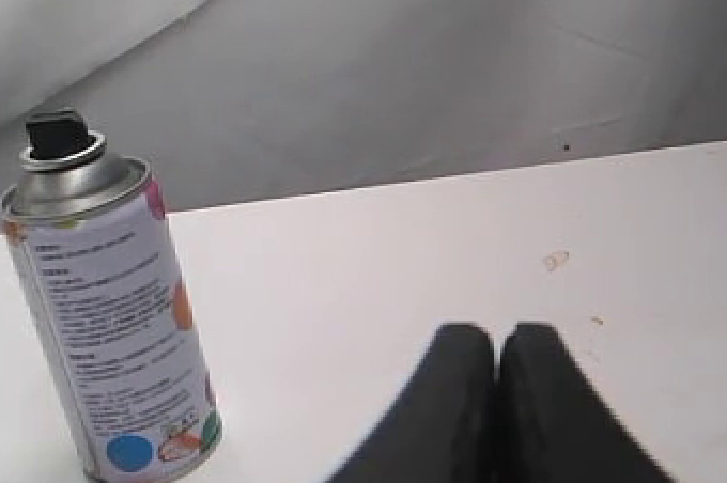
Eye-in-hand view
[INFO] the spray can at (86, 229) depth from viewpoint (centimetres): 40.3
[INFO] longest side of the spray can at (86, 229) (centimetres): 16.2
